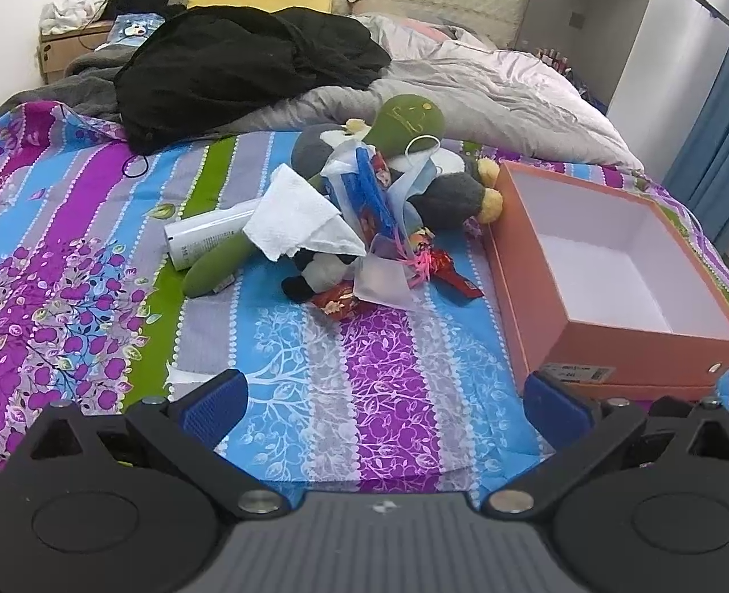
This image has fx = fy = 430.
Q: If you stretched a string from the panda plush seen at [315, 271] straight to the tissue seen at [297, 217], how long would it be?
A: A straight line from the panda plush seen at [315, 271] to the tissue seen at [297, 217] would be 67 millimeters long.
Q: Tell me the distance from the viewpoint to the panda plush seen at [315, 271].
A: The camera is separated from the panda plush seen at [315, 271] by 484 millimeters.
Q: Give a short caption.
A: Cluttered pile on a colourful bedspread
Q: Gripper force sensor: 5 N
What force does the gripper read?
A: 5 N
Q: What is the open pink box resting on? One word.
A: Bed
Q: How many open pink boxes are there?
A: Just one
